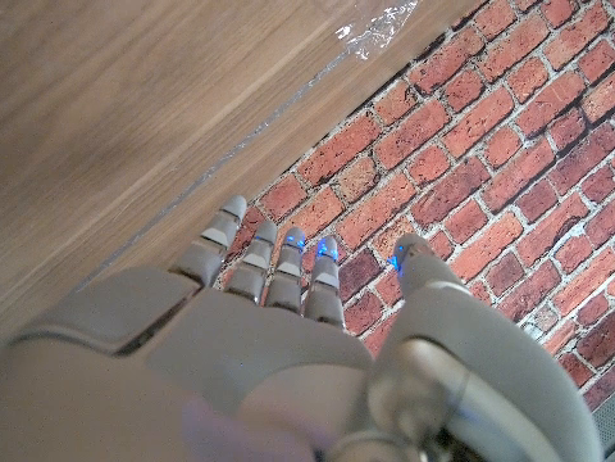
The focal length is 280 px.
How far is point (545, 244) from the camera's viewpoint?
24.18 inches

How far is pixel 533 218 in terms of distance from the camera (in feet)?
2.009

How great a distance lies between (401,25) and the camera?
389 mm

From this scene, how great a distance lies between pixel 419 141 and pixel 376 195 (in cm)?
14.1

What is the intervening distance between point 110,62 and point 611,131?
3.022ft

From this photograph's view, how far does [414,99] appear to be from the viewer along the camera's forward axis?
0.607m

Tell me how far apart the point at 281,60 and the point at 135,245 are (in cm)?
25.4

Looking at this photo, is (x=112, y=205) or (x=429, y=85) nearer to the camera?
(x=112, y=205)

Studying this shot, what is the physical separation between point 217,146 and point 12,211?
0.162 metres

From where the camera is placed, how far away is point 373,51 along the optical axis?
39.9 cm

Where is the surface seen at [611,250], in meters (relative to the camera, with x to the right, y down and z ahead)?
(0.679, 0.041, 0.627)

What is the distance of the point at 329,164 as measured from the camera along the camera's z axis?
59.1 cm

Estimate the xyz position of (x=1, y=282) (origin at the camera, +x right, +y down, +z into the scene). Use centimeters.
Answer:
(-22.9, 3.6, 21.5)

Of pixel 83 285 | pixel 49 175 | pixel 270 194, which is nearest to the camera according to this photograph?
pixel 49 175

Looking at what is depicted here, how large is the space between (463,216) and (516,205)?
0.123 m

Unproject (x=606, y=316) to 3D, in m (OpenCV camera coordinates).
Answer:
(0.683, 0.180, 0.637)

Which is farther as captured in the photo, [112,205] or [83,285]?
[83,285]

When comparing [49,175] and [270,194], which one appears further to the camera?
[270,194]

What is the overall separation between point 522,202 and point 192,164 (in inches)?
26.04

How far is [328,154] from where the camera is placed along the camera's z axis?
0.592m

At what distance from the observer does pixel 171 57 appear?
0.539ft

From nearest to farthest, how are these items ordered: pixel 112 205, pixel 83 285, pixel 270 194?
pixel 112 205 → pixel 83 285 → pixel 270 194

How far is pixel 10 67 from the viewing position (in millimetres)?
114
